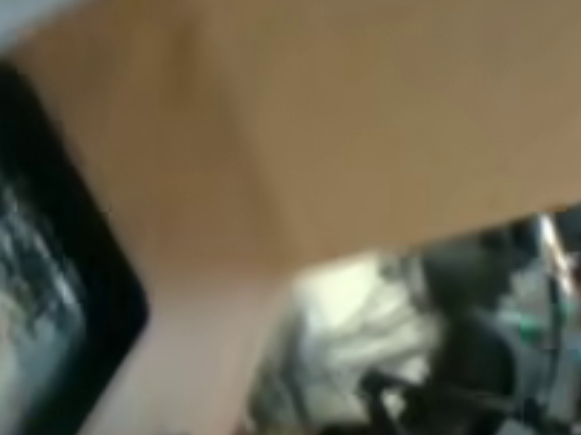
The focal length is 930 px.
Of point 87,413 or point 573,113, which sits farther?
point 573,113

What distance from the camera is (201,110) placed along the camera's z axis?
0.865 meters

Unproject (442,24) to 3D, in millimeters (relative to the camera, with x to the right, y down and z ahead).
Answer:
(141, -179, 859)

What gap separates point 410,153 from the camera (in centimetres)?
92.4

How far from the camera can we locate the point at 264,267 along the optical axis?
2.959 feet

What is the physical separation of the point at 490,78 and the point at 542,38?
0.063 m

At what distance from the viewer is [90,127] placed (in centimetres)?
69.8

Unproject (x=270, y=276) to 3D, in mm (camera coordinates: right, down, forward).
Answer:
(-14, 56, 912)

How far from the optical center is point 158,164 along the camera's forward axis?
0.772 metres

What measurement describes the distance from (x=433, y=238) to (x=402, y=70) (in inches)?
7.19

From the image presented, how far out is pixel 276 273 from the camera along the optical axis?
0.928 m

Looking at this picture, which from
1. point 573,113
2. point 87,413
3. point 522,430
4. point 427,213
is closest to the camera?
point 522,430

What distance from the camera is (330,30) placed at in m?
0.888

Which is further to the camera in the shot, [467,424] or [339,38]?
[339,38]

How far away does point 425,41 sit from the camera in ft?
2.853

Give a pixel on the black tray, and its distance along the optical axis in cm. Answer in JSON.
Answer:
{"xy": [64, 382], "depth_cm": 59.4}

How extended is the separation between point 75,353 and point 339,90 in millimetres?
402

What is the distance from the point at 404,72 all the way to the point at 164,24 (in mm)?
217
